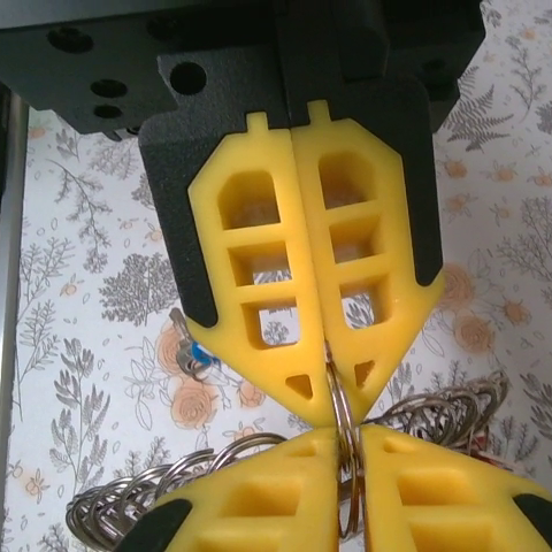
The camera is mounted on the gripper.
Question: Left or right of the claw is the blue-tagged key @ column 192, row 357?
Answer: Should be left.

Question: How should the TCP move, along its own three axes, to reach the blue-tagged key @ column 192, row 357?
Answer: Move 10.4 cm left, 10.9 cm down and 18.6 cm forward.

